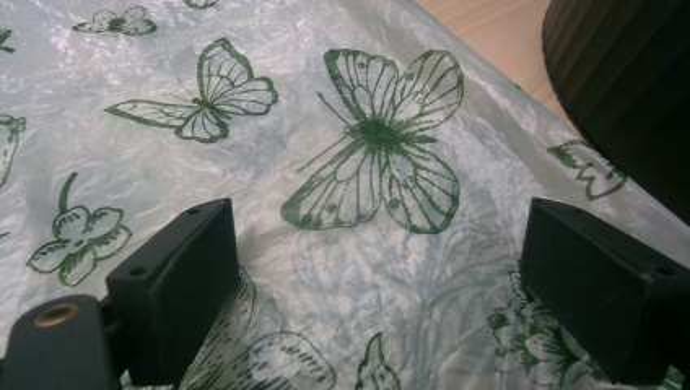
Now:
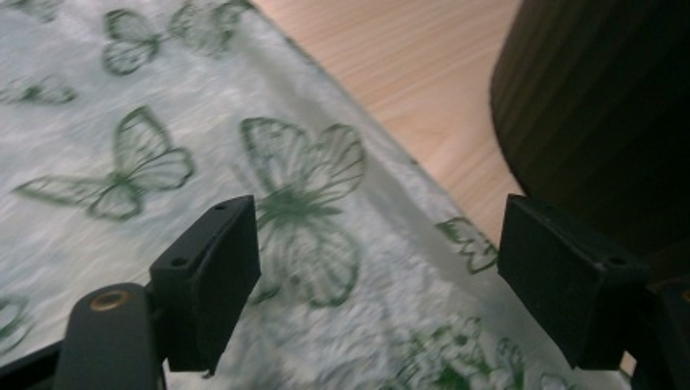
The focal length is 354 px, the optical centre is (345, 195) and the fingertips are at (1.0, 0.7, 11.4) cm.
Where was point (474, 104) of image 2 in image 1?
[526, 49]
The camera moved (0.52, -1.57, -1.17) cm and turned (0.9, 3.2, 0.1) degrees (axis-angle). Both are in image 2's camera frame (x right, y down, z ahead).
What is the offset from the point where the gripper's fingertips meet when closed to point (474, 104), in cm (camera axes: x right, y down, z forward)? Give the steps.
In image 1: (526, 49)
Lens distortion: small
With the camera's turn undone = (526, 49) rotated by (-0.9, -3.2, -0.1) degrees = (500, 59)
Disparity in y = 59 - 104 = -45 px
Pixels from centre = 59 - 195 = -136 px
Depth = (focal length * move down - pixels from centre * move ahead) / disparity = (354 * (-1.57) - (-136) * (-1.17)) / (-45) = (-555.78 - 159.12) / (-45) = -714.9 / (-45) = 15.9 cm
Right of the camera = (x - centre x) * depth / focal length = (474 - 345) * 15.9 / 354 = 5.8 cm
Down from the camera = (y - centre y) * depth / focal length = (104 - 195) * 15.9 / 354 = -4.1 cm
Offset = (right, down, depth) - fingertips = (5.8, -4.1, 15.9) - (1.0, 0.7, 11.4) = (4.8, -4.8, 4.5) cm
Between the fingers? no
